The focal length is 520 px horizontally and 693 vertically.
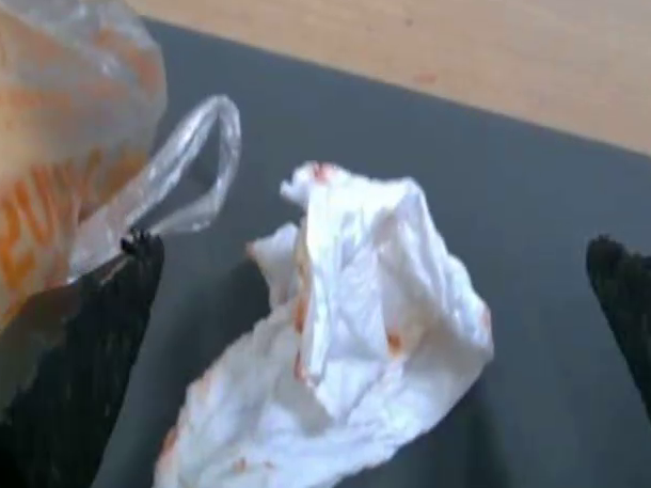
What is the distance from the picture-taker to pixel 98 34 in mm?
124

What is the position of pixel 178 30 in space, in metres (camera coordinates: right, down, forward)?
(-0.055, -0.060, 0.198)

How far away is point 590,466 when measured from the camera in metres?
0.135

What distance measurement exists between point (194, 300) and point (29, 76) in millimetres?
55

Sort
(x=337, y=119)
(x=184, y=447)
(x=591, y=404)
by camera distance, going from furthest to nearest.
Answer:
(x=337, y=119) > (x=591, y=404) > (x=184, y=447)

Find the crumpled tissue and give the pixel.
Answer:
(334, 351)

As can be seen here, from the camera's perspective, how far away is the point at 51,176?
0.325 feet

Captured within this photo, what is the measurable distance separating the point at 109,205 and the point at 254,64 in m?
0.091

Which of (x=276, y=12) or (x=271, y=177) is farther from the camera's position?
(x=276, y=12)

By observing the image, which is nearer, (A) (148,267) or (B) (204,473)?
(B) (204,473)

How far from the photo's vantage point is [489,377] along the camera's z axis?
0.143 meters

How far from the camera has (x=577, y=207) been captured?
0.656 feet

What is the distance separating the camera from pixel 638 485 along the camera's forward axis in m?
0.136

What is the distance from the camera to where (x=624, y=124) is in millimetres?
254

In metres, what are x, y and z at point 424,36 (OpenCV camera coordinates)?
(0.048, -0.075, 0.252)

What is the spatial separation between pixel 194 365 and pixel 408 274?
0.177ft

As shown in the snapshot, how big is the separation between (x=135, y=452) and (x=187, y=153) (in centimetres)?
5.8

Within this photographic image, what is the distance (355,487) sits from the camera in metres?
0.116
